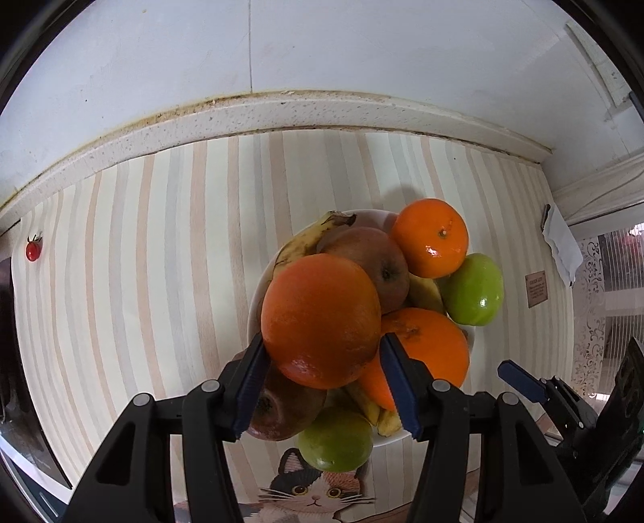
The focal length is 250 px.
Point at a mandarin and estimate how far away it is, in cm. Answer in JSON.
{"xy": [320, 309], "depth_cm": 9.5}
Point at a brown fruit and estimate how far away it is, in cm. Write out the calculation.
Pixel: (370, 248)
Opposite edges: (343, 231), (406, 295)
Span in pixels = sqrt((406 - 343)^2 + (295 - 231)^2) = 90 px
Real span ≈ 5.9 cm
Depth = focal length * real span / span in pixels = 250 * 5.9 / 90 = 16.4 cm
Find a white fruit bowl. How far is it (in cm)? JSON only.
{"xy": [376, 218], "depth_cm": 20.3}
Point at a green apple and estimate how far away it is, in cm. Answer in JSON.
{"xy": [473, 293], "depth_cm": 16.7}
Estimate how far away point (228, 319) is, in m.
0.202
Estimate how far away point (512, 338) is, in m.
0.258
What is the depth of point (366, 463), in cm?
20.5
